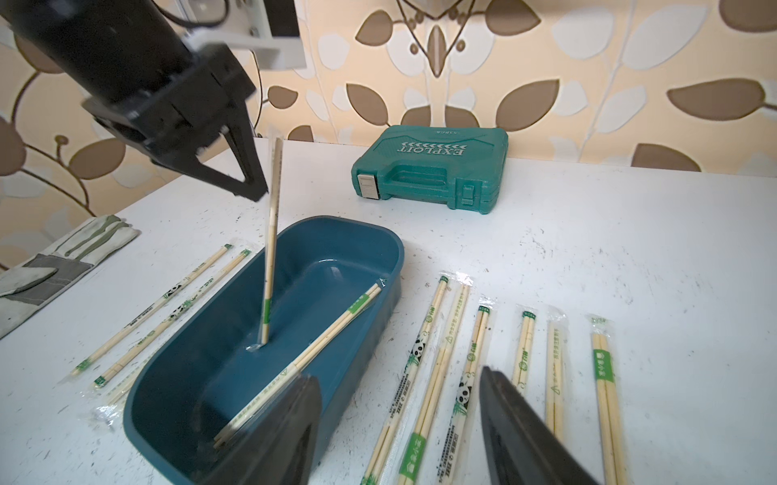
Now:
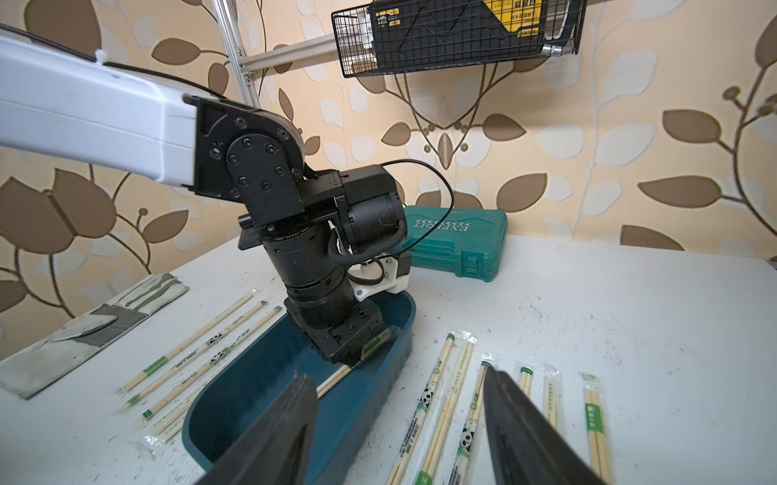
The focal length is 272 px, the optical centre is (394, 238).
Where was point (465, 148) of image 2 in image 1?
[462, 47]
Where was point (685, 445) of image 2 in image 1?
[700, 390]
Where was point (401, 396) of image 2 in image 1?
[389, 348]
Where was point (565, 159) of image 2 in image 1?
[585, 59]
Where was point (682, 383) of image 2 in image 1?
[698, 322]
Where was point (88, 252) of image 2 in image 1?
[3, 194]
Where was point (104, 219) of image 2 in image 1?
[7, 150]
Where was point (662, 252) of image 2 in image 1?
[678, 174]
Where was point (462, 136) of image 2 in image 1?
[459, 29]
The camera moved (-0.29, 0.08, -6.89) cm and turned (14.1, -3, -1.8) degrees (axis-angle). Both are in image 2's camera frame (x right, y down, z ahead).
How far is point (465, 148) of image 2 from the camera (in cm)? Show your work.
Same point in image 1: (462, 47)
Lens distortion: small, but non-square pixels can throw off triangulation
Depth ≈ 61.3 cm
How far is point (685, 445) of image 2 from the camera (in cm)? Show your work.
Same point in image 1: (700, 390)
Lens distortion: small, but non-square pixels can throw off triangulation
Depth ≈ 24.0 cm
